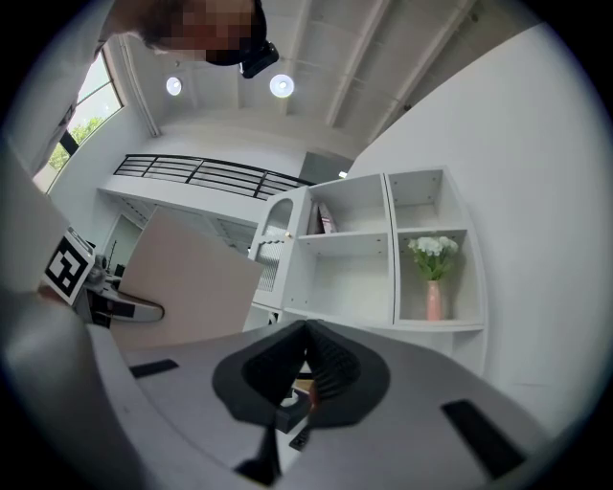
Operator: what depth is the spot at (224, 201) at
I need it in m. Round it. Return JSON.
Robot: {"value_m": 2.3}
Operator: What's the range from the camera to the spot at (191, 138)? I need it in m. Round it. Return JSON.
Robot: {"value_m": 3.1}
Operator: In this photo, does the spot at (202, 172) lie less than 1.5 m from the point the shot was taken from? Return JSON.
Robot: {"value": false}
Operator: Is the spot at (306, 162) located more distant from the camera compared to the spot at (429, 311)? Return JSON.
Robot: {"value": true}
Operator: How far away from the viewer does the spot at (375, 268) sit? I need it in m. Round it. Return JSON.
Robot: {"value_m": 0.7}
Operator: Can you tell how far the spot at (207, 216) is from the camera? I need it in m. Round it. Return JSON.
Robot: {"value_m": 2.4}
Operator: Estimate the distance that separates the spot at (375, 268) and the spot at (202, 172). I need it in m. Round it. Return JSON.
Robot: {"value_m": 3.7}
